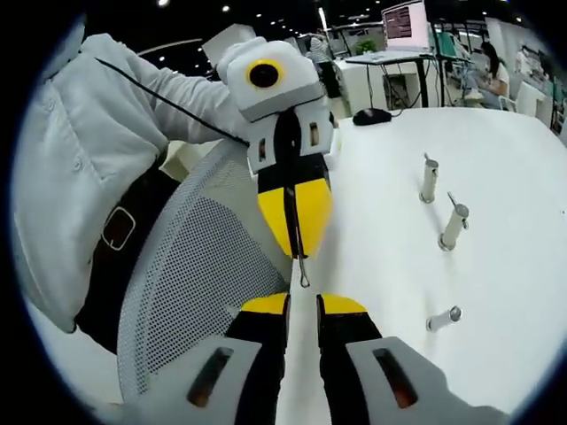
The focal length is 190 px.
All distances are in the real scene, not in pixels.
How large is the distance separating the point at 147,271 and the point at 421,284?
0.972 ft

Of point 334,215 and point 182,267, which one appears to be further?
point 334,215

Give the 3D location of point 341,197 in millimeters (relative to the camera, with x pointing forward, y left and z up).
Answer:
(296, -75, 27)

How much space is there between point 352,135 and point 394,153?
5.26 inches

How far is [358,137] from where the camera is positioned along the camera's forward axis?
402 millimetres

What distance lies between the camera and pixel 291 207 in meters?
0.122

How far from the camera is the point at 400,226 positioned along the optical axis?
221 millimetres

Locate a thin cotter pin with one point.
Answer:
(303, 272)

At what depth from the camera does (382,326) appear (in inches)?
6.01

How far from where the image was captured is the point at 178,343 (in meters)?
0.129

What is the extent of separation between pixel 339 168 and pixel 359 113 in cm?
21.7

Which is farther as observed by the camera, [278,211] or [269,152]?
[269,152]

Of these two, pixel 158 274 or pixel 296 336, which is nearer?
pixel 158 274

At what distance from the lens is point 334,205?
28.9 centimetres

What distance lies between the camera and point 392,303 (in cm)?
16.5

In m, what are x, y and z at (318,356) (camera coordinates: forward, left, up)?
(0.154, -0.025, -0.150)

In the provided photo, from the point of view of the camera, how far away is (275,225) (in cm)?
11.7
